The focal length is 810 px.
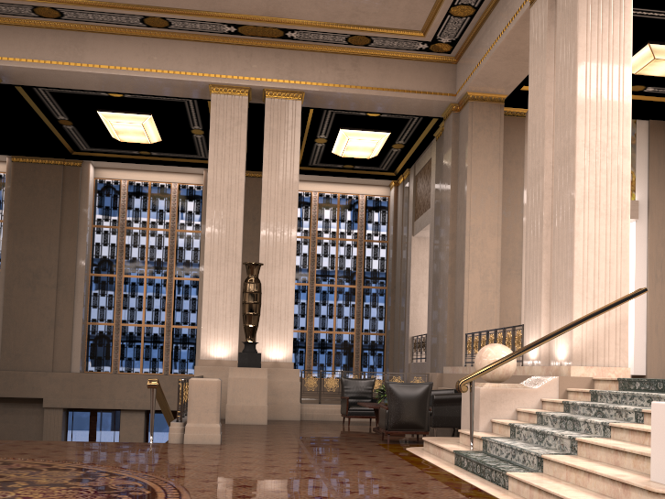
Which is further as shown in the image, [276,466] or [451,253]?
[451,253]

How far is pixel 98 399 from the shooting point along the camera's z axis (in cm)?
2101

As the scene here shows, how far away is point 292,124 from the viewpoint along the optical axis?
16.0 metres

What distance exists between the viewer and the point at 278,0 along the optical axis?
14470mm

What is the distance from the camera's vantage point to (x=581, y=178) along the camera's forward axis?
9.60 meters

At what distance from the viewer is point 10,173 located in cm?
2205

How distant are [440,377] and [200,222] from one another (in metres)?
10.1

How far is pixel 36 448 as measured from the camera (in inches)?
350

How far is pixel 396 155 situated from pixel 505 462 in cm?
1435

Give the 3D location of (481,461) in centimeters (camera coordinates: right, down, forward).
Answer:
(139, 197, 734)

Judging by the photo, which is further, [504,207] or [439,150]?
[439,150]

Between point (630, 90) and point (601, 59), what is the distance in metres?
0.51

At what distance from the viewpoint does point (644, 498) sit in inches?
190

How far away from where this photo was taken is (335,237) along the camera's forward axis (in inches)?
916

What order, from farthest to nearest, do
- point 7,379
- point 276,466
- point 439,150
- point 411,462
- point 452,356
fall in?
point 7,379, point 439,150, point 452,356, point 411,462, point 276,466

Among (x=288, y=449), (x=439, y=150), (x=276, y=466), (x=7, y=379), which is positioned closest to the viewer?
(x=276, y=466)

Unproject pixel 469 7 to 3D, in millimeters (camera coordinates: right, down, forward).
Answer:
(2355, -4122, 14180)

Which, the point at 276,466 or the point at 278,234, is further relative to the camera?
the point at 278,234

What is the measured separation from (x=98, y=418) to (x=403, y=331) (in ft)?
27.6

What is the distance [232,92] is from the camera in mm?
15985

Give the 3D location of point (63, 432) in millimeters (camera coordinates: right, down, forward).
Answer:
(-7030, 4797, 21098)

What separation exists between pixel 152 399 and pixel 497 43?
805 cm

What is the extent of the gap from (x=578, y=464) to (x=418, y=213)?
14.8 metres
